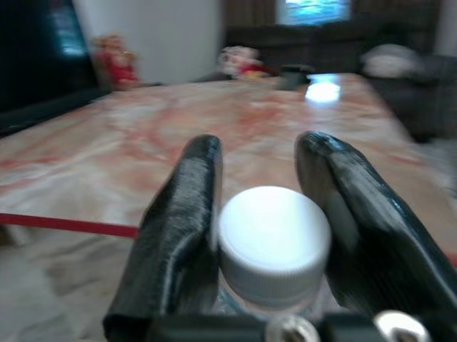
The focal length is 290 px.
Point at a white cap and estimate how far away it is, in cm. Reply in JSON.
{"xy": [275, 231], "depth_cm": 6.4}
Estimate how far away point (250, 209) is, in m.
0.07
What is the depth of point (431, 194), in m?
0.30
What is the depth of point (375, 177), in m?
0.06
